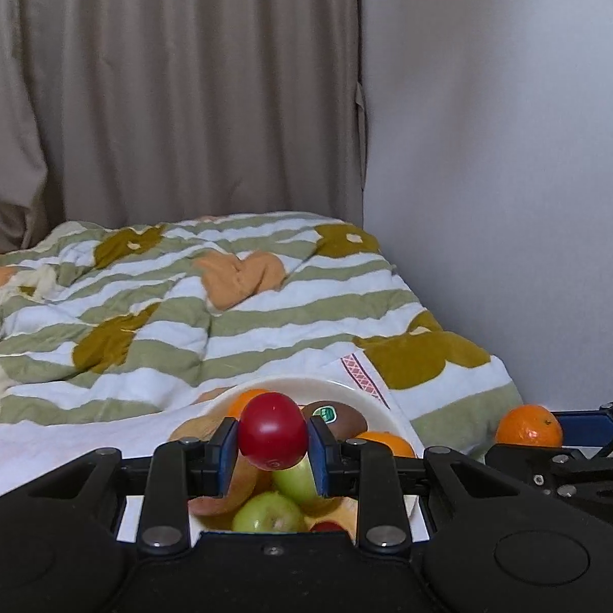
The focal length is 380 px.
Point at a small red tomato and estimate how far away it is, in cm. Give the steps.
Location: (273, 439)
Opposite edges: (272, 392), (272, 470)
Apparent span = 470 - 392 = 78 px
Actual span ≈ 3.2 cm
Depth = focal length × actual span / apparent span = 380 × 3.2 / 78 = 15.6 cm
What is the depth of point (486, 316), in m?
0.821
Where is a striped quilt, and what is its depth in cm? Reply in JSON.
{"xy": [92, 326], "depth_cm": 77.4}
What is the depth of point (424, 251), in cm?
102.0
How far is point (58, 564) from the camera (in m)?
0.048
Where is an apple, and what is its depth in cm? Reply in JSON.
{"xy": [267, 512], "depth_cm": 24.4}
